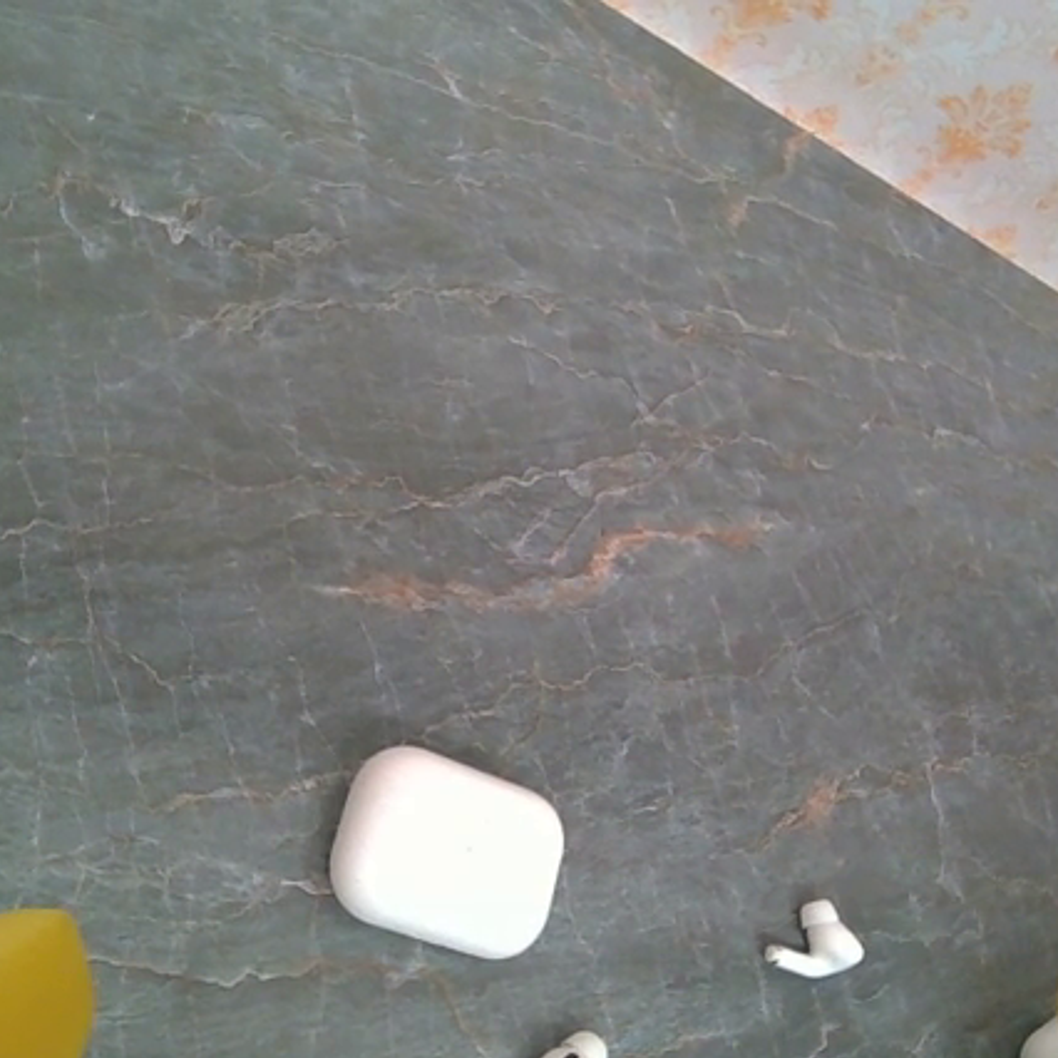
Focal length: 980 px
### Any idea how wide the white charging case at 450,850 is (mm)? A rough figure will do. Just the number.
58

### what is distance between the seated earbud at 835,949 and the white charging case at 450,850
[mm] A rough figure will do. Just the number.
138

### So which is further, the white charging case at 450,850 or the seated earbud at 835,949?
seated earbud

